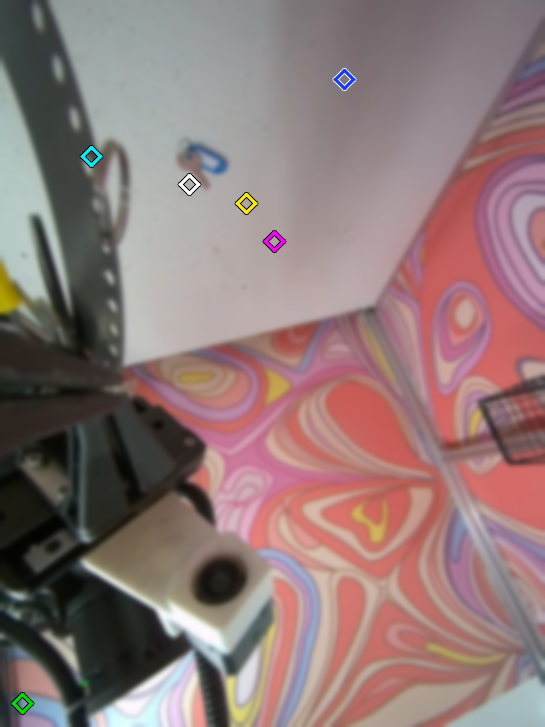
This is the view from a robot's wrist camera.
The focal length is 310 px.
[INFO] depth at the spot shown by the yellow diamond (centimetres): 47.1
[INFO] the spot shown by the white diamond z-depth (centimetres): 42.3
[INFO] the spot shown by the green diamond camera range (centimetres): 56.1
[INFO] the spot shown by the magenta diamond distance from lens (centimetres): 55.3
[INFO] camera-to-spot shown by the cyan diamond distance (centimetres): 7.0
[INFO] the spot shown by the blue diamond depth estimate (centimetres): 36.9
